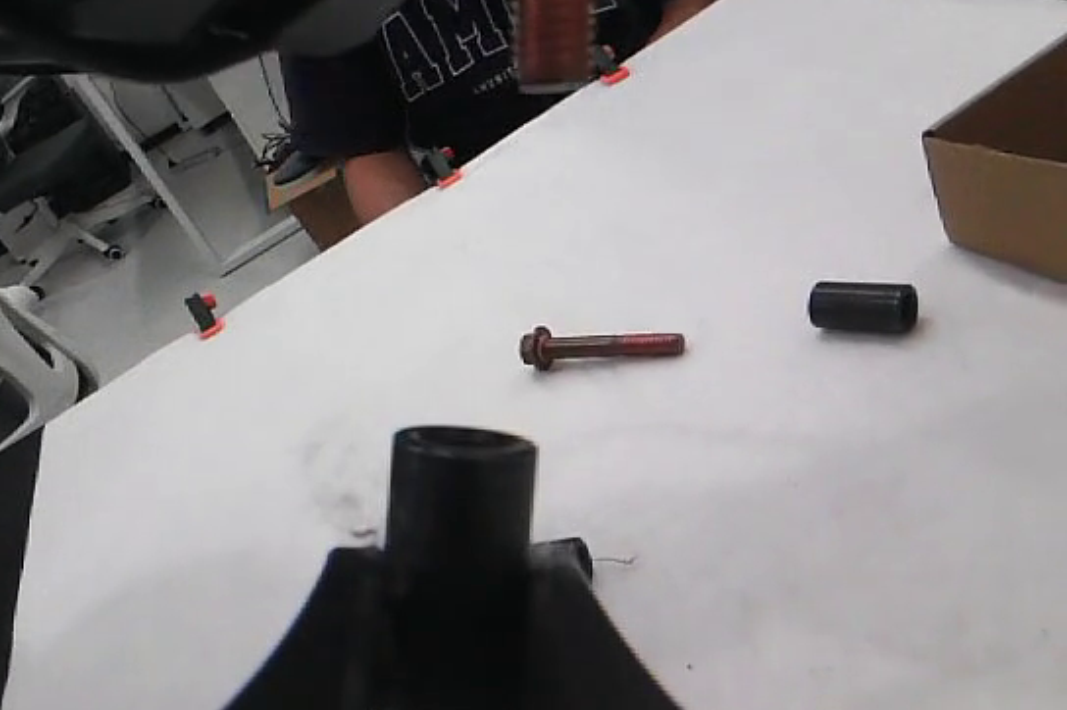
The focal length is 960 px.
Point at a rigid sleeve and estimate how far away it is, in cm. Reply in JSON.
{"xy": [459, 510], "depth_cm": 10.7}
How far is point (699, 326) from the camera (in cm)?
39.1
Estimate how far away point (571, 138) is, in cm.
60.1
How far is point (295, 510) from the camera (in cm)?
43.1
